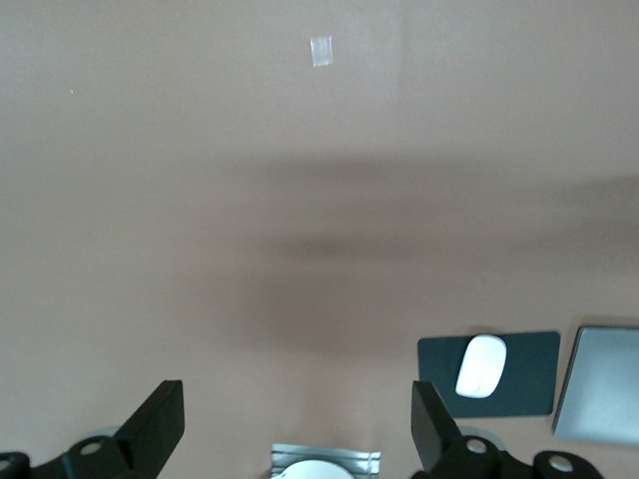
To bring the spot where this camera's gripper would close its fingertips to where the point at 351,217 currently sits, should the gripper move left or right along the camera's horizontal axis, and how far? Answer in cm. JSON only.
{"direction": "right", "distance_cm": 5.0}

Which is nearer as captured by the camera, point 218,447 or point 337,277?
point 337,277

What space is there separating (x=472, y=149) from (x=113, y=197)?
49.1cm

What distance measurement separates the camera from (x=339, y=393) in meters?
0.643

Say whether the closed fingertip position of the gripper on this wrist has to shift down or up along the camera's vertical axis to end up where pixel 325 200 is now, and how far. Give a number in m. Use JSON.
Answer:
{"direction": "up", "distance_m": 0.121}

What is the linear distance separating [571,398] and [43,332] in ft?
2.851

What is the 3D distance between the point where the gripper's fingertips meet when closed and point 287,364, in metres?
0.488

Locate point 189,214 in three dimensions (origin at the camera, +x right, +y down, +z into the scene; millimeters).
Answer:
(-189, -42, 546)

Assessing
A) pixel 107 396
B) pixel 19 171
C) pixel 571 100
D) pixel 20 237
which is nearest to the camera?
pixel 571 100

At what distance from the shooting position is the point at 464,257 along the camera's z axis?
1.745ft

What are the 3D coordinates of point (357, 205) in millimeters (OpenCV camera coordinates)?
(47, -52, 518)

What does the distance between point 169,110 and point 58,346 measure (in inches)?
18.44

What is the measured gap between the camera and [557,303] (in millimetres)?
544

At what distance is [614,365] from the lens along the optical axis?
0.564 metres

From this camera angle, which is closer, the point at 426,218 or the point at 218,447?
the point at 426,218

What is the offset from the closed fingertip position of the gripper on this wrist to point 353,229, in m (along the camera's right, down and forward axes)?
(0.053, -0.083, 0.367)

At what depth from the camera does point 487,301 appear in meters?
0.554

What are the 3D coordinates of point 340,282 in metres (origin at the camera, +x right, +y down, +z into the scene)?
(0.027, 0.057, 0.565)

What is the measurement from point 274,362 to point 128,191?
344 millimetres

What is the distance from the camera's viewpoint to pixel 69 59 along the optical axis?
0.483 meters

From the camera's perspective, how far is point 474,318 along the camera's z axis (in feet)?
1.855

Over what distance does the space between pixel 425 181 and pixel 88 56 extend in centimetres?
45.3

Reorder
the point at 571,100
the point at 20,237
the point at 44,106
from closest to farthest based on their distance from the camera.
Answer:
the point at 571,100, the point at 44,106, the point at 20,237

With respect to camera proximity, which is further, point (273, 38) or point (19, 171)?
point (19, 171)

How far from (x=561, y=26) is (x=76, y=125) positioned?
603 mm

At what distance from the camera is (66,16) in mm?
464

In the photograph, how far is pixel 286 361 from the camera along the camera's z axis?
0.629 m
